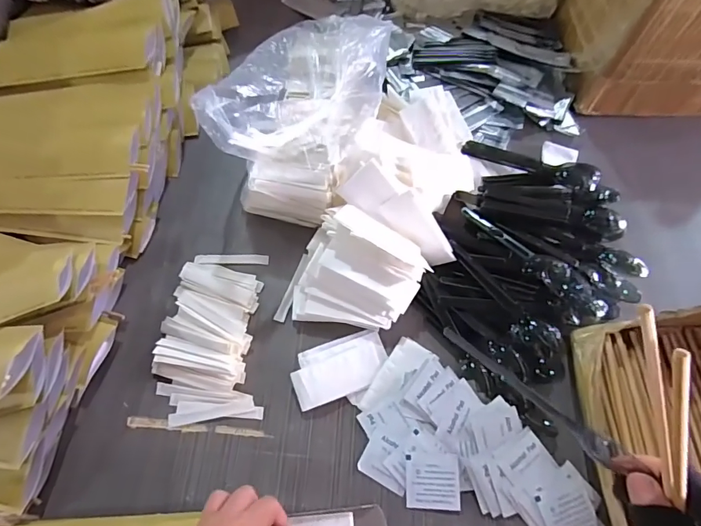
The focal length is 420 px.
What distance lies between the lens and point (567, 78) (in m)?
0.664

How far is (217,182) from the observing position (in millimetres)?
573

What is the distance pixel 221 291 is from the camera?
0.493m

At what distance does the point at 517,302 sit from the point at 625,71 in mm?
350

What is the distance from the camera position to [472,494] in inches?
16.14

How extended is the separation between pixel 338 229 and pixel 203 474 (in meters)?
0.285

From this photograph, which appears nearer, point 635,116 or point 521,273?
point 521,273

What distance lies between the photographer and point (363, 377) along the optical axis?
45.6 centimetres

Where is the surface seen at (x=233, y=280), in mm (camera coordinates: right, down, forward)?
(-142, 22, 501)

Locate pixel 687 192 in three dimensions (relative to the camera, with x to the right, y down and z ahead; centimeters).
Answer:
(45.0, -9.4, 59.3)

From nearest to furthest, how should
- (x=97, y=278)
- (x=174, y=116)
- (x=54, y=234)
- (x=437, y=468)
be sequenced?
(x=437, y=468) < (x=97, y=278) < (x=54, y=234) < (x=174, y=116)

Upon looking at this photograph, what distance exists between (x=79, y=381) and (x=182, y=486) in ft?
0.507

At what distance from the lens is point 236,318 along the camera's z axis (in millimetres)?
474

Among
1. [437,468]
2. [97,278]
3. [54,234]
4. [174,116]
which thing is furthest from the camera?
[174,116]

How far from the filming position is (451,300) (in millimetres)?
486

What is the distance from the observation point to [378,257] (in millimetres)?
452

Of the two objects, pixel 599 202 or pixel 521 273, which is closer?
pixel 521 273

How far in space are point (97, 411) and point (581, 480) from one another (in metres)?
0.492

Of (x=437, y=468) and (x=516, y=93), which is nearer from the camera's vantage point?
(x=437, y=468)

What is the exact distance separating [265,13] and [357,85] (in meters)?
0.430

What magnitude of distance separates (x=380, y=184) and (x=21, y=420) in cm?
42.1

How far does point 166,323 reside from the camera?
473mm

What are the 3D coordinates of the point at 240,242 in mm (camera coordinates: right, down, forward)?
(-142, -26, 532)
